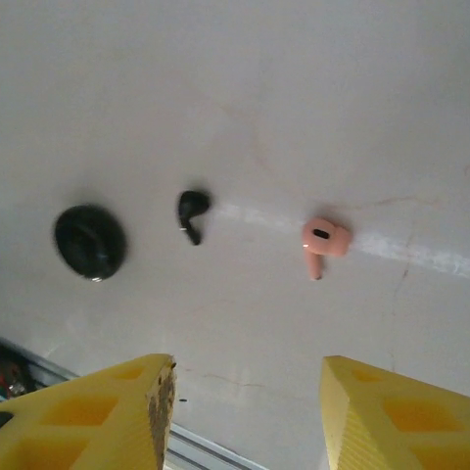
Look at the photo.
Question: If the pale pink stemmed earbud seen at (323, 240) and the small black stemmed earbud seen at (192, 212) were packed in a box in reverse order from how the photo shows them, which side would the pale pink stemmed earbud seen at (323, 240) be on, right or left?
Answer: left

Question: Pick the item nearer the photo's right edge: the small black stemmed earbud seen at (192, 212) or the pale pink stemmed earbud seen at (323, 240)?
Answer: the pale pink stemmed earbud

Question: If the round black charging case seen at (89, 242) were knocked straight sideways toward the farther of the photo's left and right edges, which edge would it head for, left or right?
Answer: right

